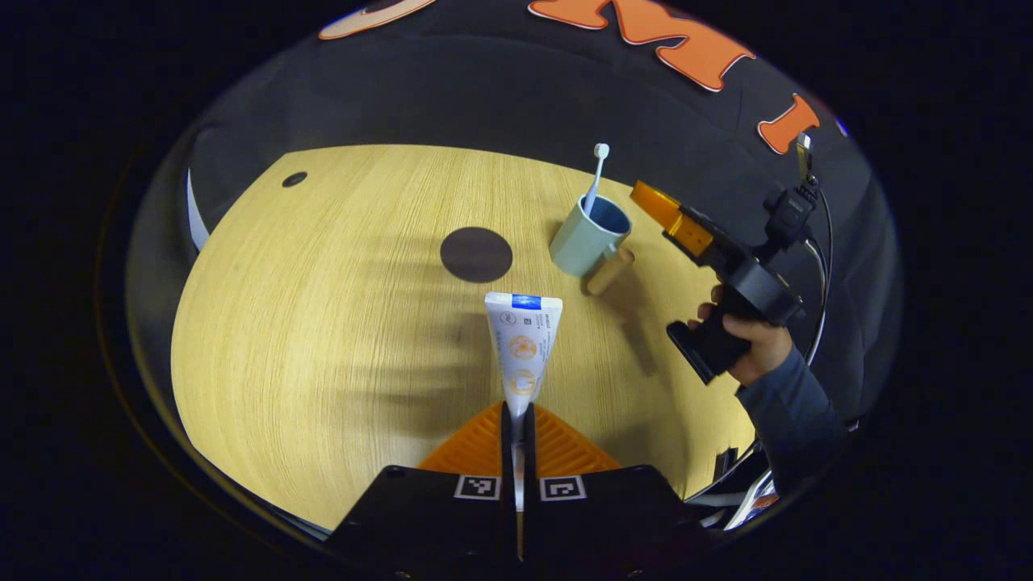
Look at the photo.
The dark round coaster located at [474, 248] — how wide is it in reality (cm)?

about 9.4 centimeters

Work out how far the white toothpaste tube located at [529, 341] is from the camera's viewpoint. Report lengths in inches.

about 5.0 inches

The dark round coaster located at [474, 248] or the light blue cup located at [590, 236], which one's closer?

the light blue cup

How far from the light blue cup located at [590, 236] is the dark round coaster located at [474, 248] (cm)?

about 15.0 centimeters

